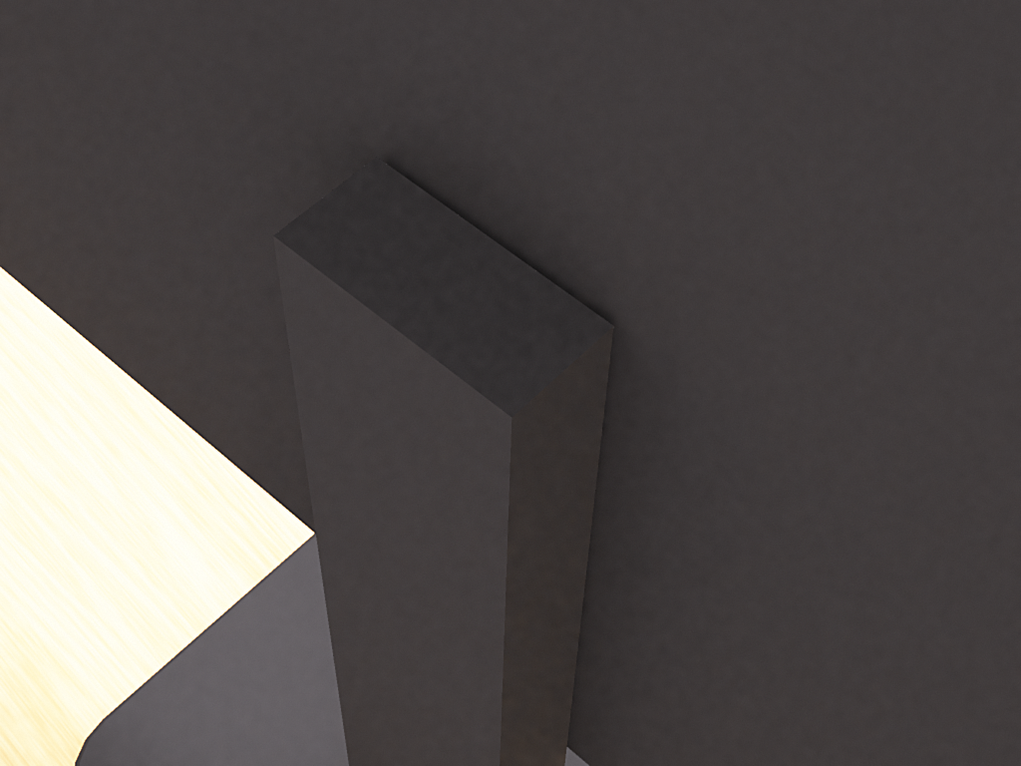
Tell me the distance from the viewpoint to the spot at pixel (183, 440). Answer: 60 centimetres
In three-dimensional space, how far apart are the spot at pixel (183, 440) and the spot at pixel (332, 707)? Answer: 12 centimetres
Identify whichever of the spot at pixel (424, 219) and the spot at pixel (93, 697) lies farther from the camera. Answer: The spot at pixel (93, 697)
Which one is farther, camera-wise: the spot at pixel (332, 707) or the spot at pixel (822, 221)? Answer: The spot at pixel (332, 707)
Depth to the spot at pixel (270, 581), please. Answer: 56 centimetres
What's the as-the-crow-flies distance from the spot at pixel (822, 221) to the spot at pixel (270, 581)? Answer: 36 centimetres
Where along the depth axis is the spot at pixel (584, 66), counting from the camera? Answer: 25 centimetres
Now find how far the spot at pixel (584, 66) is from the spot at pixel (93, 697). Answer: 36 centimetres
